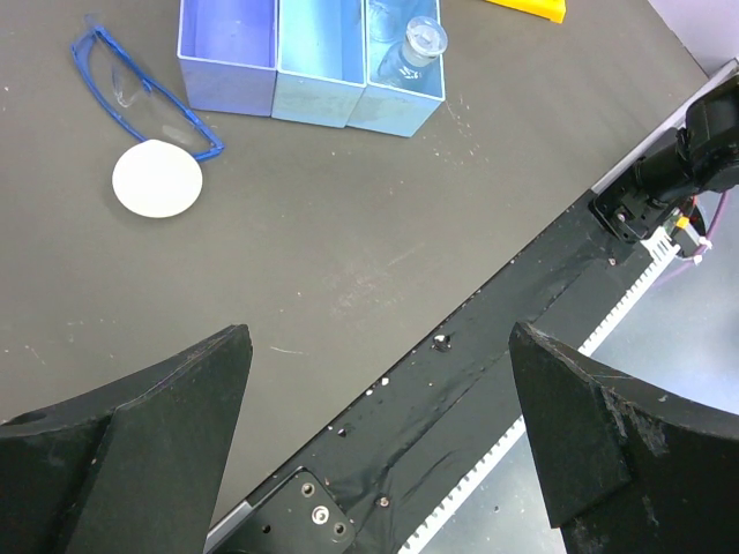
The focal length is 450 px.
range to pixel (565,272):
48.2 centimeters
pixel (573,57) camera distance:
57.0 centimeters
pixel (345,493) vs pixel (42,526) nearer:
pixel (42,526)
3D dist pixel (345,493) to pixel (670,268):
45.2 centimeters
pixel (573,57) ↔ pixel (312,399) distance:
52.8 centimeters
